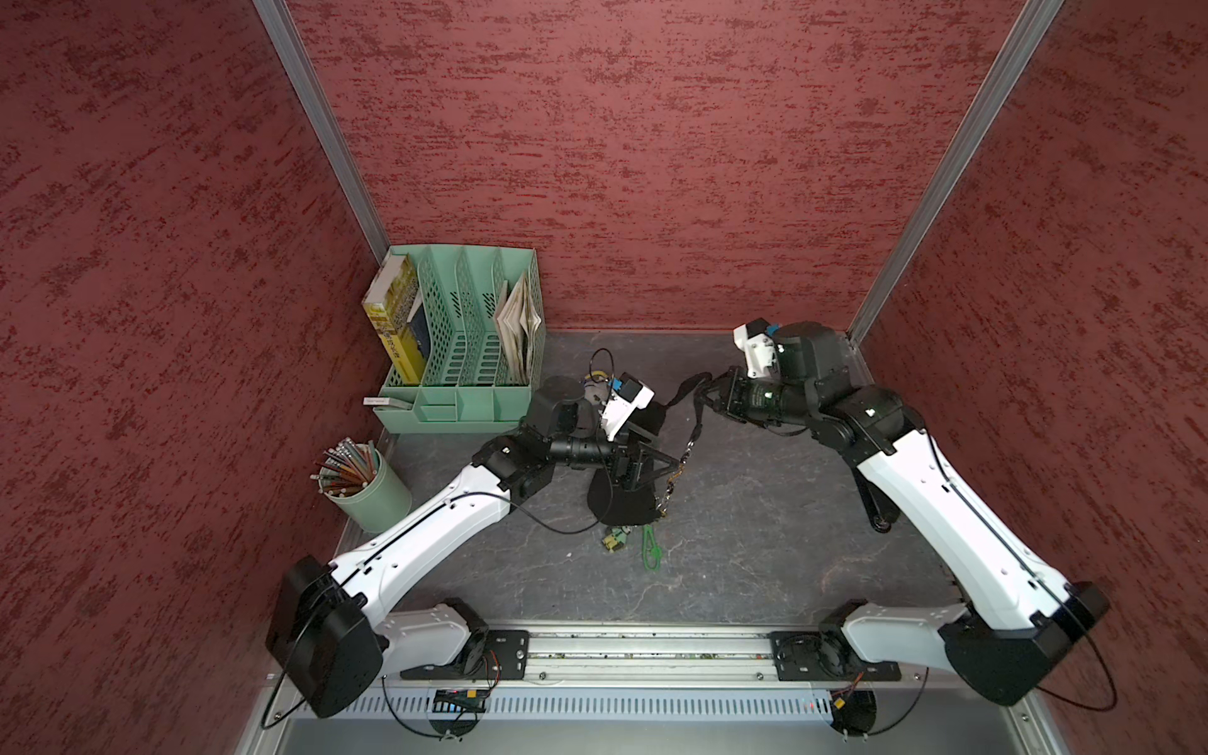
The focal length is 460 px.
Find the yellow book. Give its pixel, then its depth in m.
(391, 298), 0.934 m
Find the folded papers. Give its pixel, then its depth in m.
(518, 319), 0.939 m
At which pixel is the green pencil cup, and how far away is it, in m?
(357, 477), 0.839 m
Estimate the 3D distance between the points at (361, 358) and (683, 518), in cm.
76.1
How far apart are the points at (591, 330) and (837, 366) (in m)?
0.827
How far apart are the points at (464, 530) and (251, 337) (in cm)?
49.4
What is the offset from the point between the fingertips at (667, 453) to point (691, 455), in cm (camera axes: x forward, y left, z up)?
4.0, -4.3, -1.1
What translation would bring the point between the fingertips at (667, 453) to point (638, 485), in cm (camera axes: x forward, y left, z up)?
-6.5, 4.8, -3.3
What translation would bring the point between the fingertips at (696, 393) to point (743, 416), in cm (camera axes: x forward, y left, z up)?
-8.6, -4.9, -2.8
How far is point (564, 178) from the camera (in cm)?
93.5
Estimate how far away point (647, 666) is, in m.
0.749
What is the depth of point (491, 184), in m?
0.941
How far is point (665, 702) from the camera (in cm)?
71.9
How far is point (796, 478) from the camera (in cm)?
96.8
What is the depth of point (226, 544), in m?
0.653
